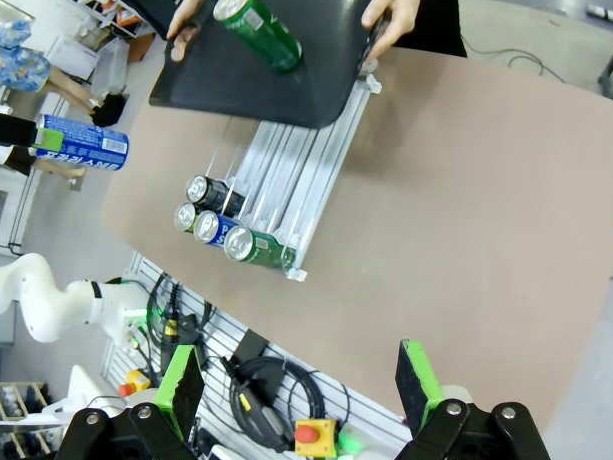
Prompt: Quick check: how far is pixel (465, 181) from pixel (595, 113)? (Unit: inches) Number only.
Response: 10.5

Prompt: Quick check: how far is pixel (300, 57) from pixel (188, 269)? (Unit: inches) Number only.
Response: 19.5

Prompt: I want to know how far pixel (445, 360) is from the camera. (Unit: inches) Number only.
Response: 19.1

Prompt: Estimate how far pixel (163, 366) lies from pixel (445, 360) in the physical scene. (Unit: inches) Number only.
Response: 29.1

